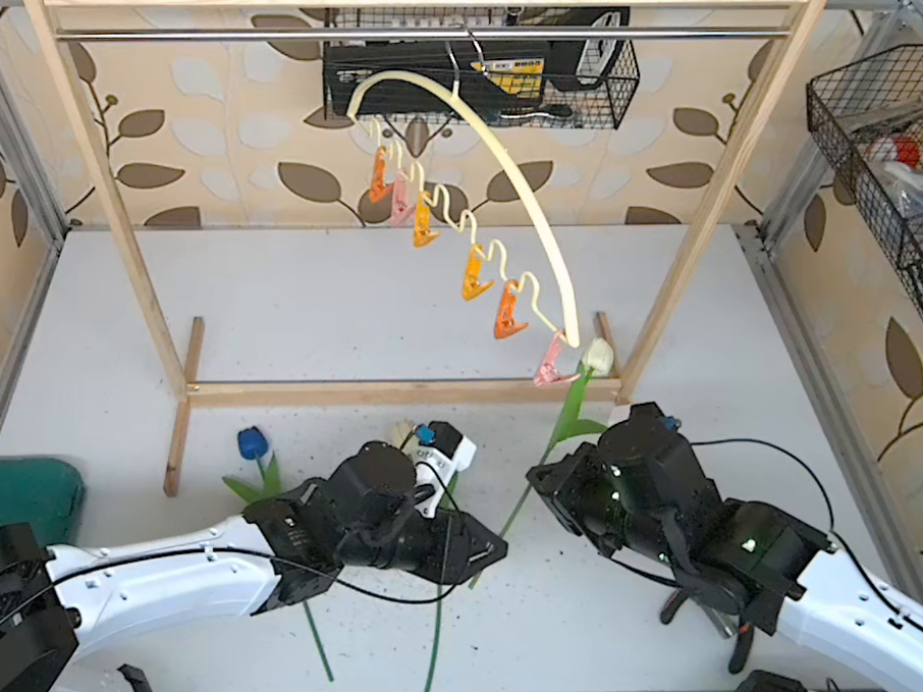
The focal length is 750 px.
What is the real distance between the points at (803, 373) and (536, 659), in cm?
58.4
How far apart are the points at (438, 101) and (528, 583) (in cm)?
55.9
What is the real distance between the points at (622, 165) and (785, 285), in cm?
33.9
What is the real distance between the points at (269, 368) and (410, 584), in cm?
35.7
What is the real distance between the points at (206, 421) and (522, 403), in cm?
42.8
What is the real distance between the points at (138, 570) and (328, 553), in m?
0.18
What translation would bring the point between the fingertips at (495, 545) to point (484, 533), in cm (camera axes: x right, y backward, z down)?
-1.7, 3.6, -2.3
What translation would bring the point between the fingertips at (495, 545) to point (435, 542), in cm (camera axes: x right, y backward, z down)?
-6.8, 7.4, -2.7
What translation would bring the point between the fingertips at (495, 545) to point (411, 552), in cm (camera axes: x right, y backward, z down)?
-9.1, 8.3, -2.0
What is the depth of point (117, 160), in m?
1.15
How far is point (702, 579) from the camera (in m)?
0.56
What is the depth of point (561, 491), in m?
0.69
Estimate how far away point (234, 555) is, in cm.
56.4
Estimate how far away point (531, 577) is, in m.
0.87
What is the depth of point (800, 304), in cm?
119.2
